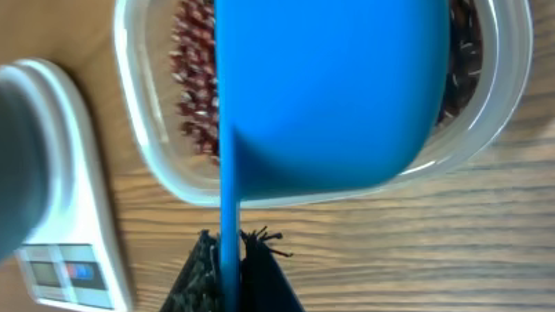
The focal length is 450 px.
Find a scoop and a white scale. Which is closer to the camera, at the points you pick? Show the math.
Scoop: at (334, 24), depth ~ 9.2 cm
White scale: at (68, 254), depth ~ 37.1 cm
Compare the depths: 9.2 < 37.1
Closer to the camera: scoop
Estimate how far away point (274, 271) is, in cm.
7.6
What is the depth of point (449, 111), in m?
0.142
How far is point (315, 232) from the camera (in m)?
0.237
